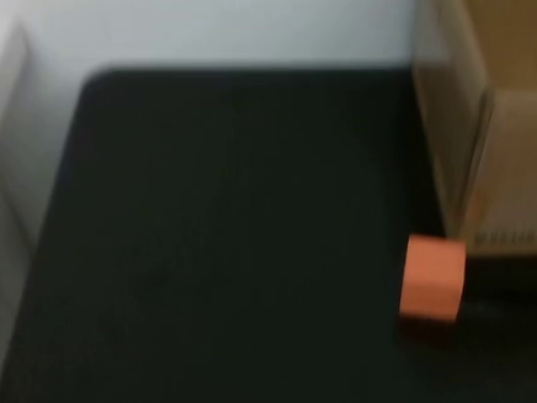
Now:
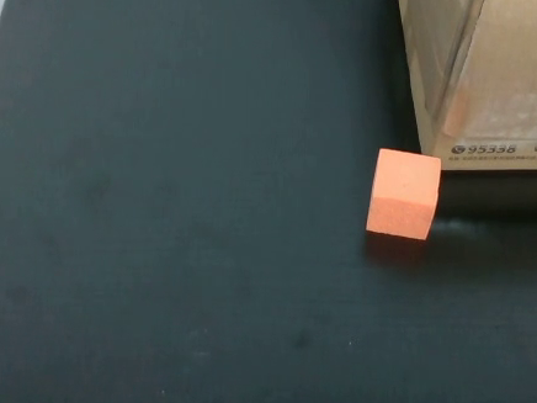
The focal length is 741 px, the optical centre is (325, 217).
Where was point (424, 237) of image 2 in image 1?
[453, 318]
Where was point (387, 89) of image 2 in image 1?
[413, 186]
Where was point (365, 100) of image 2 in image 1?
[393, 196]
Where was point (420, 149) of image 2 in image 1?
[446, 238]
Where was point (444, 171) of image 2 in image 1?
[468, 258]
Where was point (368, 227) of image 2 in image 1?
[401, 310]
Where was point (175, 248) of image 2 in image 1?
[227, 336]
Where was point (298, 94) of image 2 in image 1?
[333, 193]
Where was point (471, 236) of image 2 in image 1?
[498, 317]
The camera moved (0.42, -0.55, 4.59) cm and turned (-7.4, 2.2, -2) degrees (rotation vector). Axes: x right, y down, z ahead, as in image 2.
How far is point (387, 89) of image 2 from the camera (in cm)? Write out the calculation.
Match in image 1: (413, 186)
Lens distortion: small
With the camera's turn undone = (413, 186) rotated by (7.4, -2.2, 2) degrees = (388, 92)
Parallax in y = 92 - 89 = 3 px, too small to triangulate
Depth ~ 51.7 cm
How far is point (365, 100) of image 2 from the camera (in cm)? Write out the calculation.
Match in image 1: (393, 196)
Lens distortion: small
With the camera's turn undone = (393, 196) rotated by (7.4, -2.2, 2) degrees = (367, 101)
Parallax in x = 367 - 365 = 2 px, too small to triangulate
Depth ~ 50.9 cm
